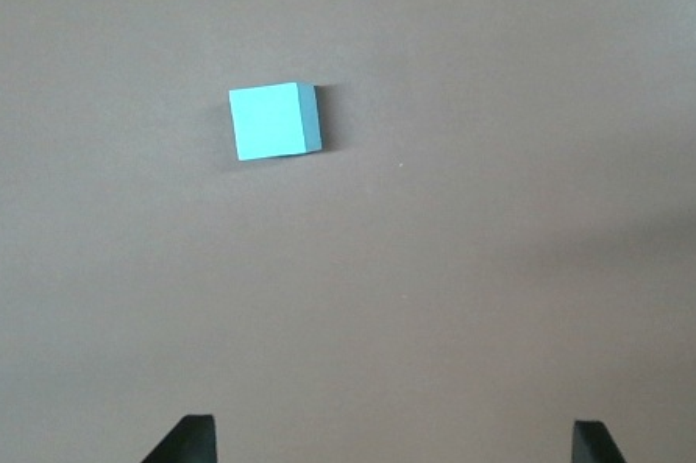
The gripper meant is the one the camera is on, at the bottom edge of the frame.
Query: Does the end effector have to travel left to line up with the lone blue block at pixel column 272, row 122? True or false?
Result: True.
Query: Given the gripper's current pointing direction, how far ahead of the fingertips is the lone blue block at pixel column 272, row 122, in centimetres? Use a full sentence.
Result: Measured along the approach axis, the fingertips are short of the lone blue block at pixel column 272, row 122 by 35.1cm.
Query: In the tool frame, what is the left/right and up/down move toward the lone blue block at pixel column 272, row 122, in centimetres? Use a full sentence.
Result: Aligning the claw with the lone blue block at pixel column 272, row 122 in the gripper frame takes 12.5cm left and 11.6cm up.
